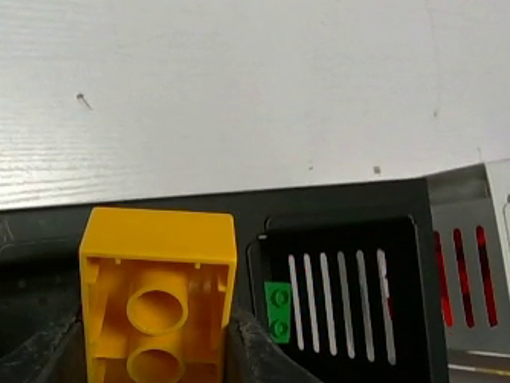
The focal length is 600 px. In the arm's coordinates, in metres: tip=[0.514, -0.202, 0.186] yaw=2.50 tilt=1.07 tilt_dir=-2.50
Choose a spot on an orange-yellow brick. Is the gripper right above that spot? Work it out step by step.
Orange-yellow brick: at (158, 269)
Where the gripper would land: (157, 320)
Offset right in the image ~ -0.011 m
Offset up in the image ~ 0.011 m
Image right, in the arm's axes = (cos(yaw), sin(yaw)) = (cos(2.50), sin(2.50)) = (-0.801, 0.598)
Image up, in the arm's axes = (-sin(yaw), cos(yaw)) = (-0.598, -0.801)
Move = offset right * image right + offset up * image up = -0.011 * (-0.801, 0.598) + 0.011 * (-0.598, -0.801) = (0.002, -0.015) m
Target = tip + move = (0.514, -0.202) + (0.002, -0.015) = (0.516, -0.217) m
Length of the move = sqrt(0.002**2 + (-0.015)**2) = 0.015 m
Lined up (within 0.02 m)? 0.015 < 0.02, so yes
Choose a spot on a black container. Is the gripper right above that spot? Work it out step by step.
Black container: at (376, 347)
Where the gripper would land: (157, 320)
Offset right in the image ~ 0.136 m
Offset up in the image ~ -0.012 m
Image right, in the arm's axes = (cos(yaw), sin(yaw)) = (cos(2.50), sin(2.50)) = (-0.801, 0.598)
Image up, in the arm's axes = (-sin(yaw), cos(yaw)) = (-0.598, -0.801)
Move = offset right * image right + offset up * image up = 0.136 * (-0.801, 0.598) + (-0.012) * (-0.598, -0.801) = (-0.102, 0.091) m
Target = tip + move = (0.514, -0.202) + (-0.102, 0.091) = (0.412, -0.111) m
Length of the move = sqrt((-0.102)**2 + 0.091**2) = 0.137 m
Lined up (within 0.02 m)? 0.137 >= 0.02, so no
